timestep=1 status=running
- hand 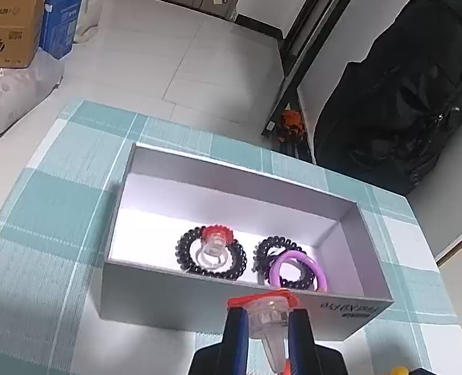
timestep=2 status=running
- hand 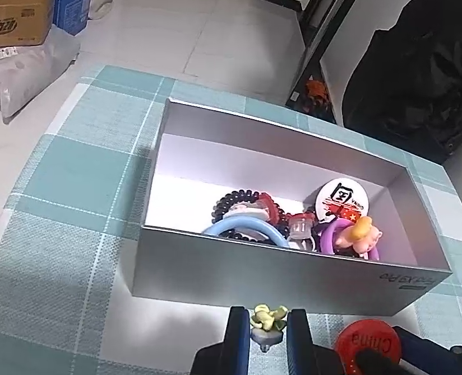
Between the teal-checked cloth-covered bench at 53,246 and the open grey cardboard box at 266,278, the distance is 0.120 m.
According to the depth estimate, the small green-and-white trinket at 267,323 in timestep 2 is 0.113 m from the camera.
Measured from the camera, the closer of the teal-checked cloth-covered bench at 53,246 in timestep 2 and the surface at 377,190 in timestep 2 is the teal-checked cloth-covered bench at 53,246 in timestep 2.
